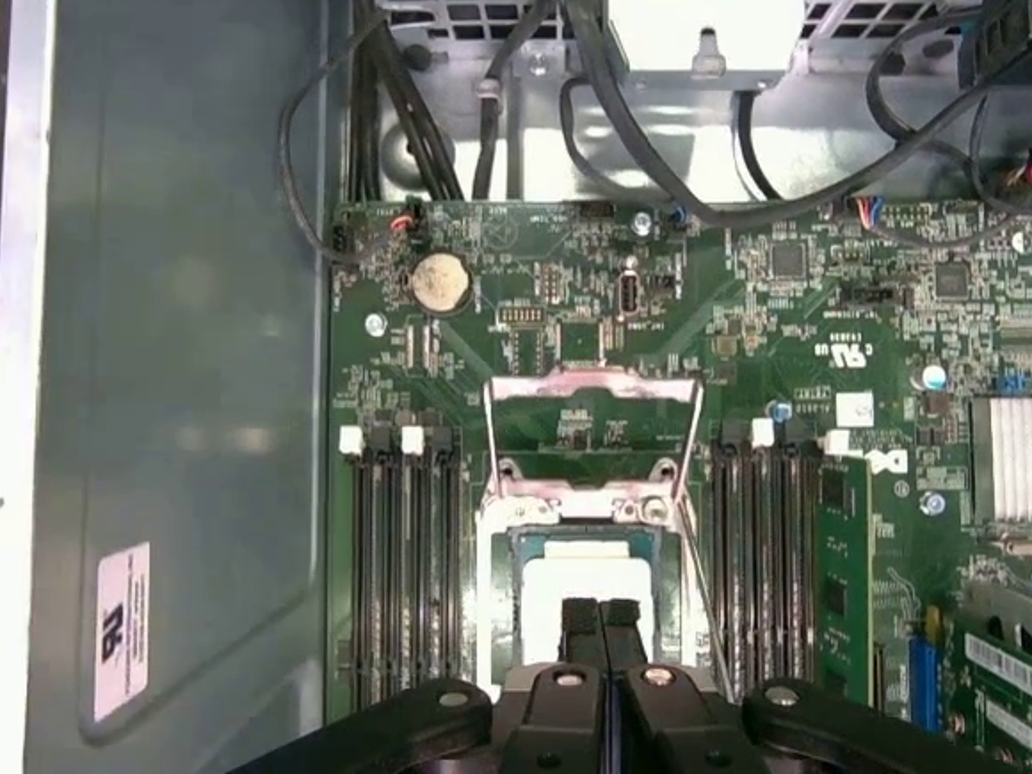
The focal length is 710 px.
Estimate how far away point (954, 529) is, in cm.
24.4
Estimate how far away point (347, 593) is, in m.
0.244
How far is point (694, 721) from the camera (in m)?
0.096
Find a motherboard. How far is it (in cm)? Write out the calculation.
Location: (830, 443)
Endpoints: (723, 685), (734, 231)
Apparent size = √((734 − 723)² + (685 − 231)²) = 454 px
Actual size ≈ 15.7 cm
Depth = focal length × actual size ÷ apparent size = 710 × 15.7 ÷ 454 = 24.6 cm
